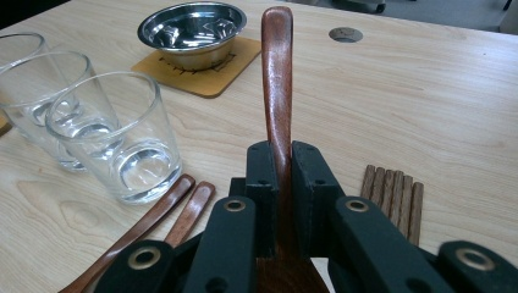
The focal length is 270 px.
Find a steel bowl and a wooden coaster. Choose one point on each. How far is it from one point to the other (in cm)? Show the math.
Steel bowl: pixel (191, 29), depth ≈ 36.3 cm
Wooden coaster: pixel (389, 188), depth ≈ 21.2 cm
Offset across the image ≈ 27.7 cm
Depth offset = 36.3 - 21.2 = 15.1 cm
Distance = √(offset across the image² + depth offset²) = √(27.7² + 15.1²) = 31.5 cm
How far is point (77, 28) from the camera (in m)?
0.451
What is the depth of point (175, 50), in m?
0.293
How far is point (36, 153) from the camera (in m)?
0.265
